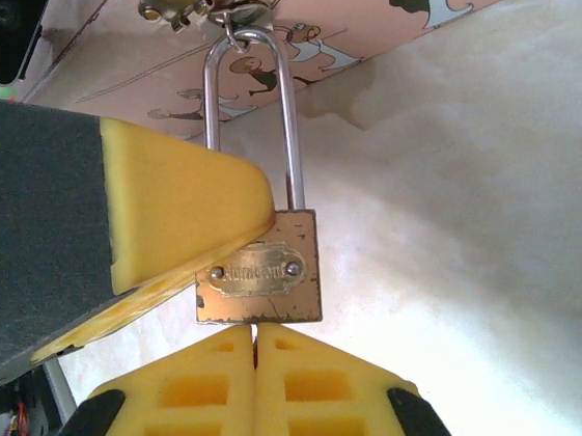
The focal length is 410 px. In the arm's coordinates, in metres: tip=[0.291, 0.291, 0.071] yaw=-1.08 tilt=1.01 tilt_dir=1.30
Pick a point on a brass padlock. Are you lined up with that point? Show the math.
Brass padlock: pixel (258, 270)
Spot straight below the gripper: (388, 321)
Offset right in the picture ≈ 0.003 m
Offset up in the picture ≈ 0.016 m
Picture right, in the arm's axes = (cos(yaw), sin(yaw)) = (cos(-1.08), sin(-1.08)) = (0.471, -0.882)
Picture up, in the arm's axes = (-sin(yaw), cos(yaw)) = (0.882, 0.471)
Move = offset right · picture right + offset up · picture up = 0.003 · (0.471, -0.882) + 0.016 · (0.882, 0.471) = (0.016, 0.005) m
New position = tip + move = (0.291, 0.291) + (0.016, 0.005) = (0.307, 0.296) m
Length of the move = √(0.016² + 0.005²) = 0.017 m
Lined up (within 0.02 m)? 0.017 < 0.02, so yes
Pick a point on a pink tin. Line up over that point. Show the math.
Pink tin: pixel (333, 0)
Spot straight below the gripper: (388, 321)
Offset right in the picture ≈ 0.017 m (as if seen from straight overhead; perspective puts the point's pixel left of the landing spot)
Offset up in the picture ≈ 0.085 m
Picture right, in the arm's axes = (cos(yaw), sin(yaw)) = (cos(-1.08), sin(-1.08)) = (0.471, -0.882)
Picture up, in the arm's axes = (-sin(yaw), cos(yaw)) = (0.882, 0.471)
Move = offset right · picture right + offset up · picture up = 0.017 · (0.471, -0.882) + 0.085 · (0.882, 0.471) = (0.083, 0.025) m
New position = tip + move = (0.291, 0.291) + (0.083, 0.025) = (0.374, 0.316) m
Length of the move = √(0.083² + 0.025²) = 0.087 m
Lined up to begin with (within 0.02 m)? 0.087 ≥ 0.02, so no
